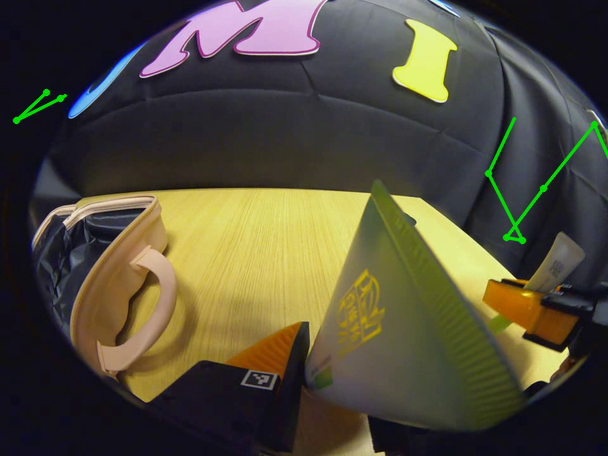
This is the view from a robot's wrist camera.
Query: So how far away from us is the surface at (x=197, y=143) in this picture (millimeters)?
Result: 331
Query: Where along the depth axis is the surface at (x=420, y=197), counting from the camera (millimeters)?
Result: 456
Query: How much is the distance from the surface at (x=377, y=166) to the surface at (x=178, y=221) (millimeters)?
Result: 405
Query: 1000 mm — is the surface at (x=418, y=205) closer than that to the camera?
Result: Yes
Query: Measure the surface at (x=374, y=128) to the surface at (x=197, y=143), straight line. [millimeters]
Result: 346
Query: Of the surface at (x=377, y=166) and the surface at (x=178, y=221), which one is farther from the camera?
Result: surface at (x=377, y=166)
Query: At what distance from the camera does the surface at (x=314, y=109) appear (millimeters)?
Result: 304
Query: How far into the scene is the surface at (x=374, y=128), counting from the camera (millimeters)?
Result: 329
